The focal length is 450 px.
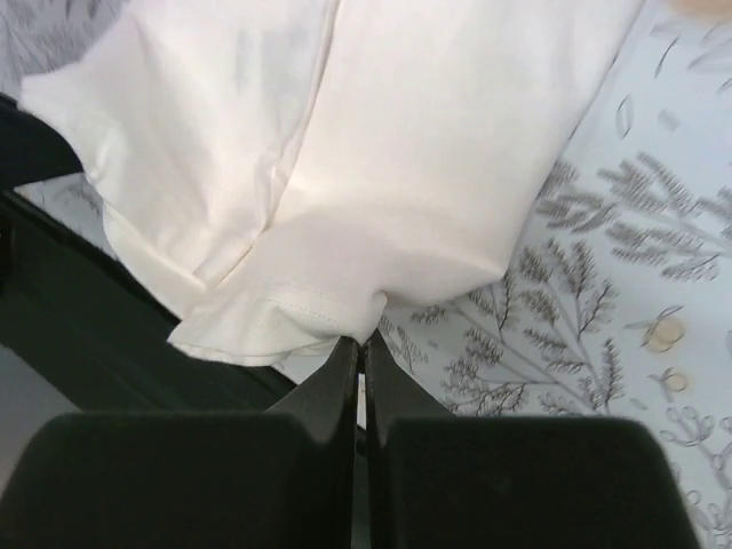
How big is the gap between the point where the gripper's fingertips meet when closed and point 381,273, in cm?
2.6

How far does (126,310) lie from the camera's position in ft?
0.987

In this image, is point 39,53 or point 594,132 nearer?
point 594,132

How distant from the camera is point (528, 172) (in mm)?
173

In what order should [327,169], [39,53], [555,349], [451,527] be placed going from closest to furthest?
[451,527] → [555,349] → [327,169] → [39,53]

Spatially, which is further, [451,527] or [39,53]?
[39,53]

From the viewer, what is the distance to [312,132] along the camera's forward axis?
206mm

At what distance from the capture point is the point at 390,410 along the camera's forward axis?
0.081 m

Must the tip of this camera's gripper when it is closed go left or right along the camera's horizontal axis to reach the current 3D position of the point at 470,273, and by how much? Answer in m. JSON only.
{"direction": "right", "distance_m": 0.043}

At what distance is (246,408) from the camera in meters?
0.270

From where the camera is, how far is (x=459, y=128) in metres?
0.180

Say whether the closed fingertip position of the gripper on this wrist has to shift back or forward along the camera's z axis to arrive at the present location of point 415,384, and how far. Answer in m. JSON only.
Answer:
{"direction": "back", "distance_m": 0.054}

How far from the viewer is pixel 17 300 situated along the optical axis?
1.175ft

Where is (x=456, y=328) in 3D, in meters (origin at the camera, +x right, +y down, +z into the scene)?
(0.041, 0.022, 0.202)

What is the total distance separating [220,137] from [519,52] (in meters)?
0.140

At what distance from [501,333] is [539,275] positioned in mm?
30

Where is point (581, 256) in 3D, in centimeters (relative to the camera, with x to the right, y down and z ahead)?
(8.4, -0.9, 17.4)

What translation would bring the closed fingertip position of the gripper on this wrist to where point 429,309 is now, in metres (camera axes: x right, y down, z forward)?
(0.030, -0.005, 0.057)

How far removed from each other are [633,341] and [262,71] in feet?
0.652

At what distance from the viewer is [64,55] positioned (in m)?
0.279

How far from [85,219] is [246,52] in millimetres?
173

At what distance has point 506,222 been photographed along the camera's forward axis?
18.0 centimetres

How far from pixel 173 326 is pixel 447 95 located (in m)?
0.212

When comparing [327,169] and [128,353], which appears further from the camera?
[128,353]

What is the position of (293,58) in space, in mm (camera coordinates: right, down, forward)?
(-33, -100, 203)

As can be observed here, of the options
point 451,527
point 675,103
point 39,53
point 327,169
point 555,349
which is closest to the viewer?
point 451,527

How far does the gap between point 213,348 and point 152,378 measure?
0.170 meters
